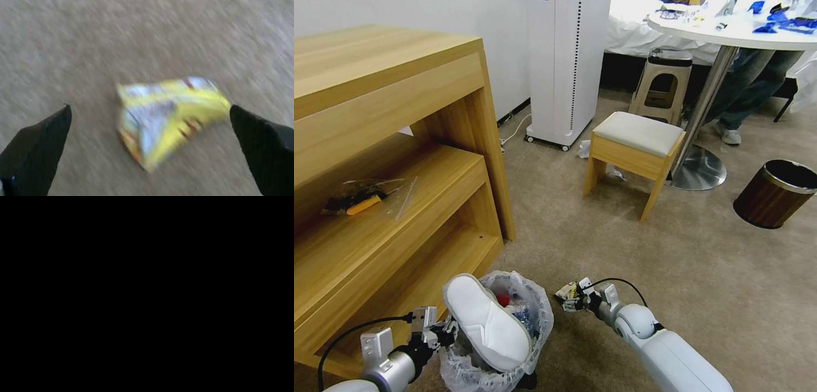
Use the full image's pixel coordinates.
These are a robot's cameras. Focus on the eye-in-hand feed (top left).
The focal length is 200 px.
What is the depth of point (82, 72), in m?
0.231
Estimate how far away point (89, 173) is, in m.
0.190
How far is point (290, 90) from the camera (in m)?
0.191
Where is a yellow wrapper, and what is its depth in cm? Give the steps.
Position in the image: (169, 118)
Endpoints: (121, 137), (205, 79)
Size in the image = √((205 − 121)² + (137 − 79)²) = 102 px
Physical size ≈ 9.6 cm
Distance from the camera = focal length × physical size / size in the image = 200 × 9.6 / 102 = 18.8 cm
